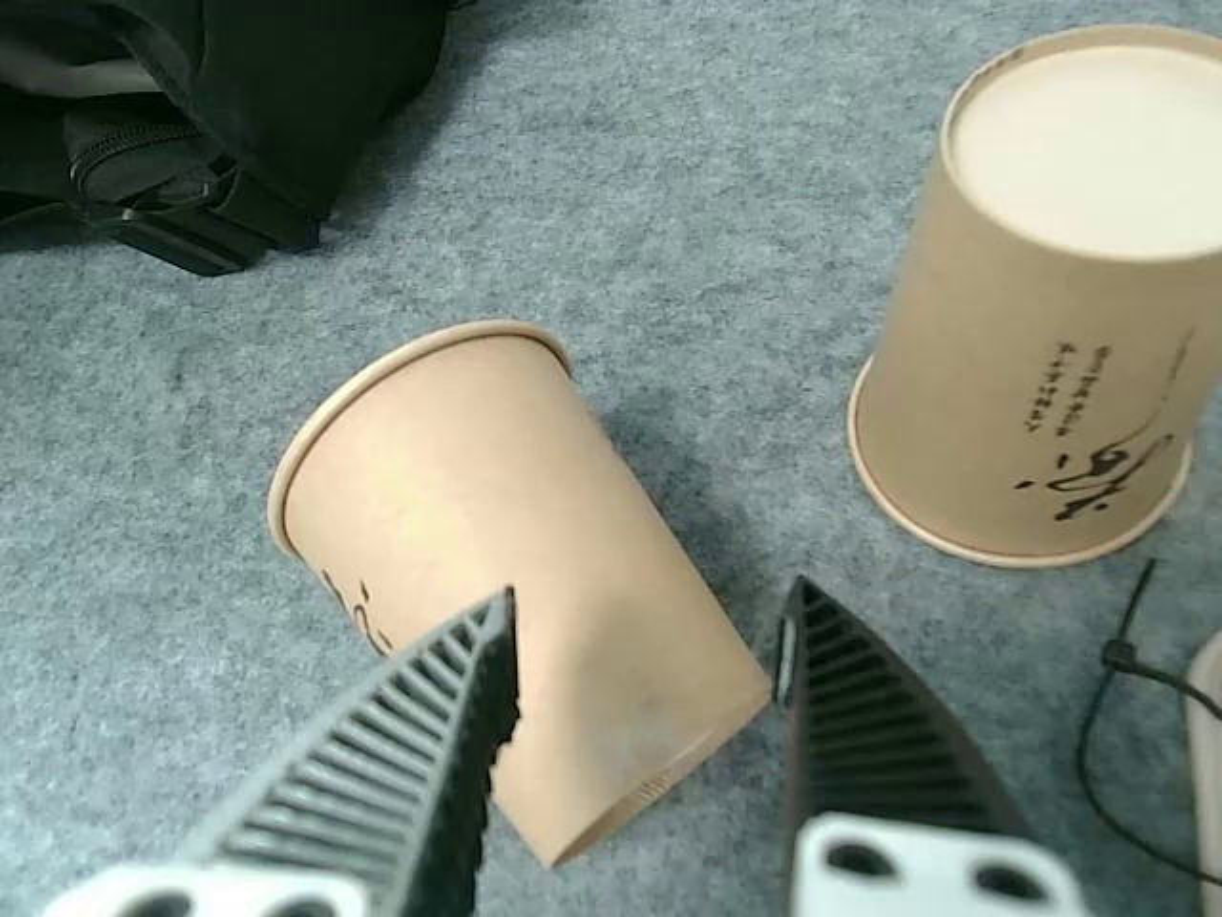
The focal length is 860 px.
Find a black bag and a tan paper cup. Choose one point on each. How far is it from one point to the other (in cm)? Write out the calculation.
Black bag: pixel (197, 128), depth ~ 25.9 cm
Tan paper cup: pixel (455, 476), depth ~ 16.1 cm
Gap across the image ~ 13.9 cm
Depth gap = 25.9 - 16.1 = 9.8 cm
Distance = sqrt(gap across the image**2 + depth gap**2) = sqrt(13.9**2 + 9.8**2) = 17.0 cm
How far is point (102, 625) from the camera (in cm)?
24.2
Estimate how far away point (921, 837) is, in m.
0.078
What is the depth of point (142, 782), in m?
0.217
